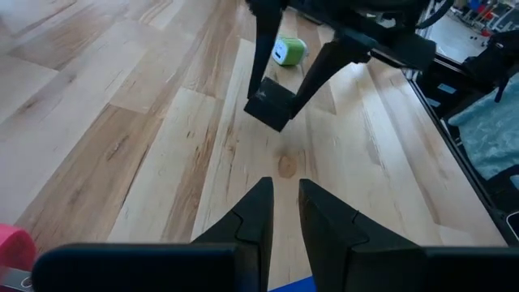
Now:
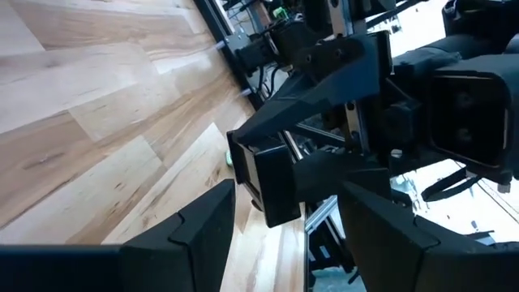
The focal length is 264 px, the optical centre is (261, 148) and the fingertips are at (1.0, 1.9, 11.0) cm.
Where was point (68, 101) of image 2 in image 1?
[104, 97]
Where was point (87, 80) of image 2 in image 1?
[107, 72]
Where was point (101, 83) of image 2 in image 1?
[119, 67]
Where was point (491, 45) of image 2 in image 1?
out of view
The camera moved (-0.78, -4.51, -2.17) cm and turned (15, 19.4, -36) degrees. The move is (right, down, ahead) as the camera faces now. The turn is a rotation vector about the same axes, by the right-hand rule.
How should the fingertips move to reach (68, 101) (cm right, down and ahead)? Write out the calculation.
Match in image 1: (104, 97)
Lens distortion: small
Without the rotation = (104, 97) rotated by (-15, -19.4, 36) degrees = (31, 29)
Parallax in y = 29 - 101 = -72 px
Pixels from centre = 29 - 148 = -119 px
Depth = (focal length * move down - pixels from centre * move ahead) / parallax = (264 * (-4.51) - (-119) * (-2.17)) / (-72) = (-1190.64 - 258.23) / (-72) = -1448.87 / (-72) = 20.1 cm
Right of the camera: about -14.9 cm
Down from the camera: about -3.6 cm
Offset = (right, down, depth) - fingertips = (-14.9, -3.6, 20.1) - (1.0, 1.9, 11.0) = (-15.9, -5.5, 9.1) cm
If I closed now, would that point be between the fingertips? no
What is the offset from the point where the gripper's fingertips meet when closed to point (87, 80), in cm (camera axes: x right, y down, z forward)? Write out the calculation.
Match in image 1: (107, 72)
Lens distortion: small
Without the rotation = (107, 72) rotated by (-15, -19.4, 36) degrees = (58, 14)
Parallax in y = 14 - 80 = -66 px
Pixels from centre = 14 - 148 = -134 px
Depth = (focal length * move down - pixels from centre * move ahead) / parallax = (264 * (-4.51) - (-134) * (-2.17)) / (-66) = (-1190.64 - 290.78) / (-66) = -1481.42 / (-66) = 22.4 cm
Right of the camera = (x - centre x) * depth / focal length = (87 - 261) * 22.4 / 264 = -14.8 cm
Down from the camera = (y - centre y) * depth / focal length = (80 - 148) * 22.4 / 264 = -5.8 cm
Offset = (right, down, depth) - fingertips = (-14.8, -5.8, 22.4) - (1.0, 1.9, 11.0) = (-15.8, -7.7, 11.4) cm
If I closed now, would that point be between the fingertips? no
